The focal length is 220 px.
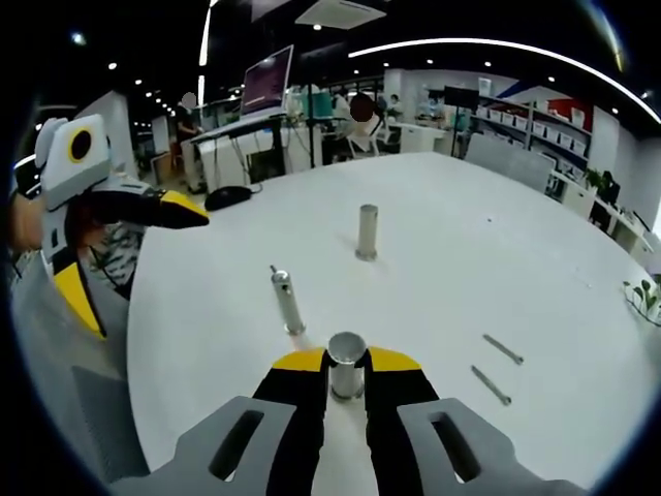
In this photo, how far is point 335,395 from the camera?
5.27 inches

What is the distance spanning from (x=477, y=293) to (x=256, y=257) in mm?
273

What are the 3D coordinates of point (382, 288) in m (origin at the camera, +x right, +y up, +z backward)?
(0.043, -0.038, -0.224)

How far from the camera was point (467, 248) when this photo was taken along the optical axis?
0.918 ft

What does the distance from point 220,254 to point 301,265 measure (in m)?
0.125

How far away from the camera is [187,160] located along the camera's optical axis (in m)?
2.618

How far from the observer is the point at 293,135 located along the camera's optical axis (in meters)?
1.809

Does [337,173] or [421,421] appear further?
[337,173]

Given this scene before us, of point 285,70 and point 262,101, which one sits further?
point 262,101

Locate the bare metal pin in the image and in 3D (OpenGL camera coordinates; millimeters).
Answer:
(367, 233), at (29, 21, -242)

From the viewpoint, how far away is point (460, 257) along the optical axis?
0.263 metres

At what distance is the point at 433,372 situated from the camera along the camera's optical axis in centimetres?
14.4

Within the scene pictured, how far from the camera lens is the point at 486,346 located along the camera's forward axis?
0.155 meters

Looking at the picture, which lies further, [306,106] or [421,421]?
[306,106]

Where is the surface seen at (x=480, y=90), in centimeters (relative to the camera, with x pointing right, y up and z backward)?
(313.9, 364.0, -312.5)

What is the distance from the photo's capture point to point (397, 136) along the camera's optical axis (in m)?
3.257

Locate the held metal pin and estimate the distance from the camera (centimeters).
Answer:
[348,350], 10.7 centimeters

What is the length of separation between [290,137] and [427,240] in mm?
1939

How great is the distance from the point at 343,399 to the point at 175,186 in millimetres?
4634
